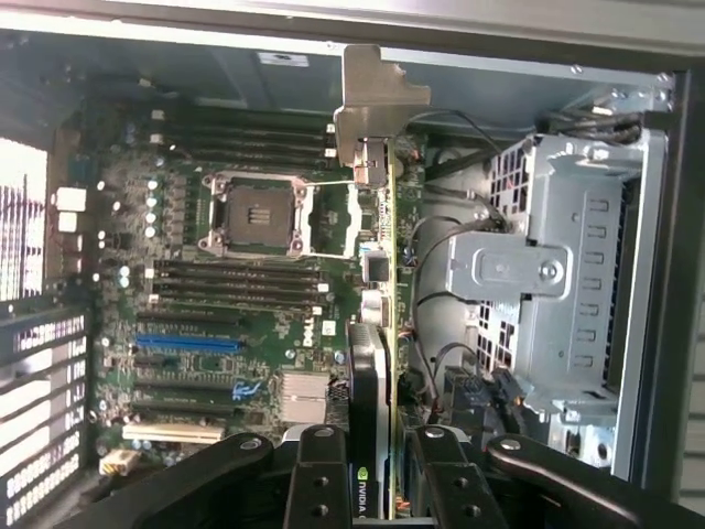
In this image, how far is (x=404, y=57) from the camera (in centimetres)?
23.5

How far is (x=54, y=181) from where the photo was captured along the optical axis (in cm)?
34.8

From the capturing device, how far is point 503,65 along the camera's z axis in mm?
237

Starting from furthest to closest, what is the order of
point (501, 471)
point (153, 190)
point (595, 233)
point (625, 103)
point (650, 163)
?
point (153, 190) > point (595, 233) > point (625, 103) > point (650, 163) > point (501, 471)

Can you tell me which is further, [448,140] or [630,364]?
[448,140]

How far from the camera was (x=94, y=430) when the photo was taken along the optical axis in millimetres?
388

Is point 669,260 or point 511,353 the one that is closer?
point 669,260

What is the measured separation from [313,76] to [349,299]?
0.610 feet

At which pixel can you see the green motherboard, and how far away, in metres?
(288, 324), 0.388 metres

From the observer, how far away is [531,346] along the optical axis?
315mm

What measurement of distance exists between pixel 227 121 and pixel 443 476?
0.360 meters

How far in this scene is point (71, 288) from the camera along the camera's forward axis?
0.368 metres

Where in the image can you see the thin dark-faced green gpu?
[375, 419]

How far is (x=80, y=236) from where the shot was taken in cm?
36.4

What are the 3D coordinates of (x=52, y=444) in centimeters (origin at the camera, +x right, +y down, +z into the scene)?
(-23.8, 13.9, 34.0)

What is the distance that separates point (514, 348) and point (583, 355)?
50 mm

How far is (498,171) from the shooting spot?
380 millimetres

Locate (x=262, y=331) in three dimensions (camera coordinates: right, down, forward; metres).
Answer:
(-0.079, 0.055, 0.388)

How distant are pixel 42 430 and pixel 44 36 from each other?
277mm
